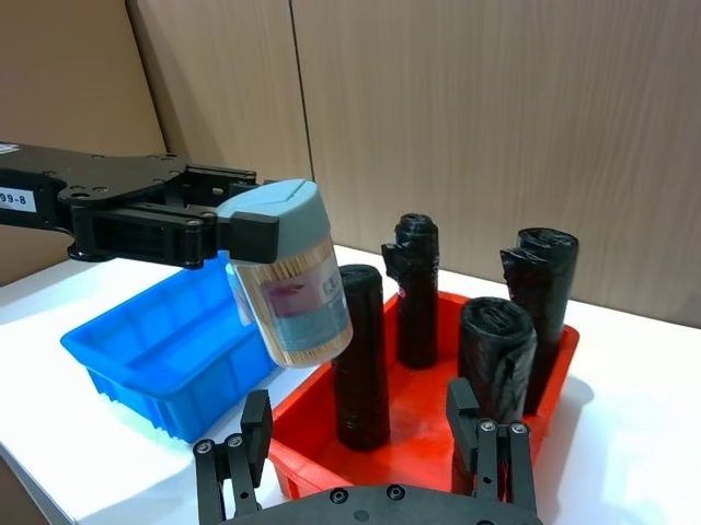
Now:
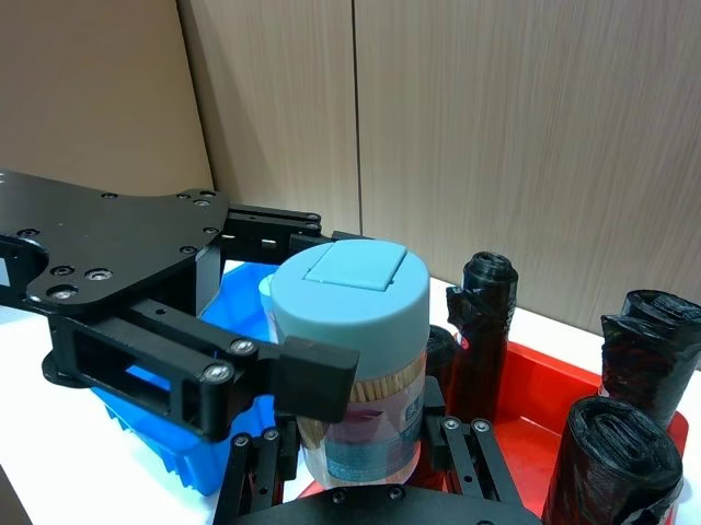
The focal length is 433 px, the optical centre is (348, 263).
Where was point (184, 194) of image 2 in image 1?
[153, 155]
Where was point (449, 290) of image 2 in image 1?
[384, 246]
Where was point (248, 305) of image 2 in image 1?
[218, 292]
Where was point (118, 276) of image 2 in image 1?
[116, 188]
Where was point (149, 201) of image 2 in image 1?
[129, 158]
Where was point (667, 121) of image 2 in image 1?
[555, 100]
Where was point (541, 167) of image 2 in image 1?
[464, 148]
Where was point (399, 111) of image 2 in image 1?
[341, 109]
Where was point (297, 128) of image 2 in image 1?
[253, 132]
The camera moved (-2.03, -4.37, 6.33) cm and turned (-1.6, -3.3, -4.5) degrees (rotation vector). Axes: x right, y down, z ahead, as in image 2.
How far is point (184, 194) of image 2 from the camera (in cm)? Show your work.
Same point in image 1: (153, 155)
Lens distortion: small
With the camera's turn undone = (153, 155) rotated by (1.6, 3.3, 4.5) degrees = (190, 131)
Shift in y = 131 - 194 = -63 px
Pixels from centre = 131 - 263 = -132 px
Depth = (focal length × move down - pixels from centre × move ahead) / shift = (433 × (-4.37) - (-132) × 6.33) / (-63) = (-1892.21 - (-835.56)) / (-63) = -1056.65 / (-63) = 16.8 cm
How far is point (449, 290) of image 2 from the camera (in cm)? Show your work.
Same point in image 1: (384, 246)
Lens distortion: small
With the camera's turn undone = (384, 246) rotated by (1.6, 3.3, 4.5) degrees = (411, 238)
Shift in y = 238 - 290 = -52 px
Pixels from centre = 238 - 263 = -25 px
Depth = (focal length × move down - pixels from centre × move ahead) / shift = (433 × (-4.37) - (-25) × 6.33) / (-52) = (-1892.21 - (-158.25)) / (-52) = -1733.96 / (-52) = 33.3 cm
